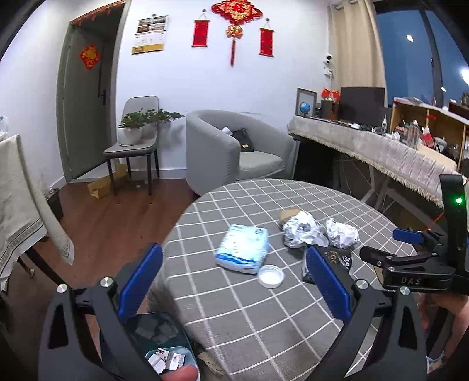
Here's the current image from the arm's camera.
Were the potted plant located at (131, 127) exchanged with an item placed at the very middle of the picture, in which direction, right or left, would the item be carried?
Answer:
left
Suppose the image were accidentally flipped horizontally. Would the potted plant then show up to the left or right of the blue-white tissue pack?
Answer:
right
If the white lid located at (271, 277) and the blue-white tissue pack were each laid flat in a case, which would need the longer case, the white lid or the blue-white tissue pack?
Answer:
the blue-white tissue pack
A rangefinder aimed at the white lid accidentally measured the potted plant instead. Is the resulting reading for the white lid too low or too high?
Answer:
too high
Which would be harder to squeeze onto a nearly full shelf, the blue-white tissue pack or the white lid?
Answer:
the blue-white tissue pack
